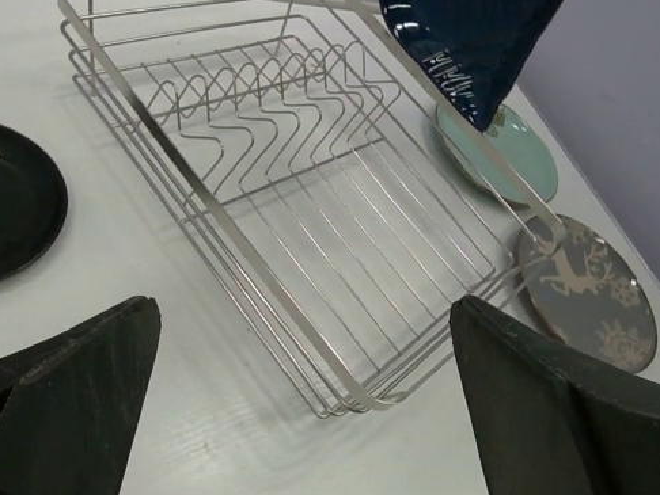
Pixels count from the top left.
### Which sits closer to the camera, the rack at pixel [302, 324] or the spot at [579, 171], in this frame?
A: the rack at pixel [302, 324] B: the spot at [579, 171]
A

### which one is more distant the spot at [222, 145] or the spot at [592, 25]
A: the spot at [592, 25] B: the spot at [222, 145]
A

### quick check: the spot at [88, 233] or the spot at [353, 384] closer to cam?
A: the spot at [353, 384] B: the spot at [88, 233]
A

